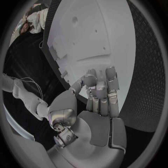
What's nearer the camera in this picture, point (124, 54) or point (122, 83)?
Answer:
point (124, 54)
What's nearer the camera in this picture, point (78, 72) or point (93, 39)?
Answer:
point (93, 39)
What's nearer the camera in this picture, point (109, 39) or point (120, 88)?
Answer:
point (109, 39)
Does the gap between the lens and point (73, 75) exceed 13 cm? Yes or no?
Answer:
Yes
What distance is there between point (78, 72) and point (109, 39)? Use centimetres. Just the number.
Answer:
14.4
